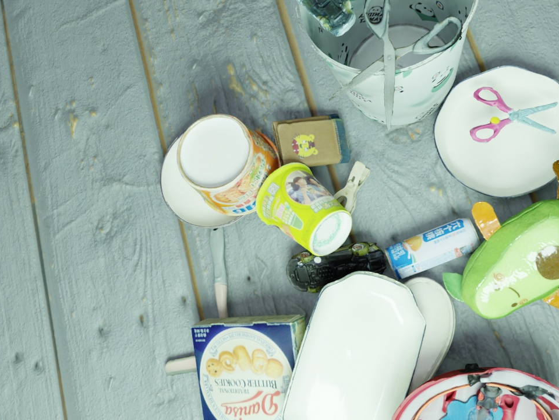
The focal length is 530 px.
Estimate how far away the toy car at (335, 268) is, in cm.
83.5
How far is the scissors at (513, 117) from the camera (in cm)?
79.1
